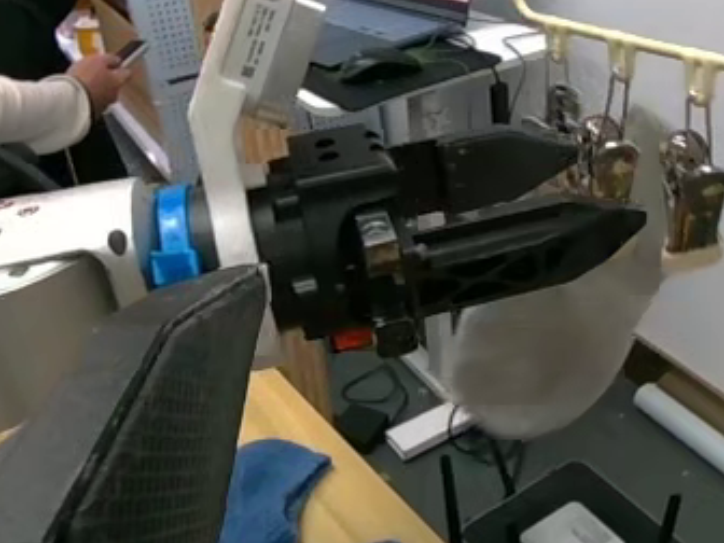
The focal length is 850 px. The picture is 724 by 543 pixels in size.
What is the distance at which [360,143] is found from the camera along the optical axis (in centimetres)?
24.6

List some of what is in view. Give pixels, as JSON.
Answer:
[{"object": "light grey sock", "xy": [541, 315]}]

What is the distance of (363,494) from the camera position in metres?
0.46

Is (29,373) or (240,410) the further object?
(29,373)

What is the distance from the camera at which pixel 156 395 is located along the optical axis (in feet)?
0.25

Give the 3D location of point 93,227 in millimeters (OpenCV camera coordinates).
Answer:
(-70, -12, 236)

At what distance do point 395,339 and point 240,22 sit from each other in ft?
0.30

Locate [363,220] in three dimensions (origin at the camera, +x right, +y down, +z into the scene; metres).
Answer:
(0.001, -0.014, 0.227)

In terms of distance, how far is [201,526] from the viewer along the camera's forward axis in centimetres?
8.7

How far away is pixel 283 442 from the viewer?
1.602 ft

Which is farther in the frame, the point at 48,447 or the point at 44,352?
the point at 44,352

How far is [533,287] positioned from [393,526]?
0.25 m

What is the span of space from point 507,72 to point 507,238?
1.12 metres

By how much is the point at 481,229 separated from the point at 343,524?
260 millimetres

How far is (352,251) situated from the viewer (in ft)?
0.76

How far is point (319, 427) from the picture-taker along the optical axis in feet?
1.67

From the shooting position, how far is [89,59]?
1046 mm

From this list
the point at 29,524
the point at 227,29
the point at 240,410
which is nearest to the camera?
the point at 29,524
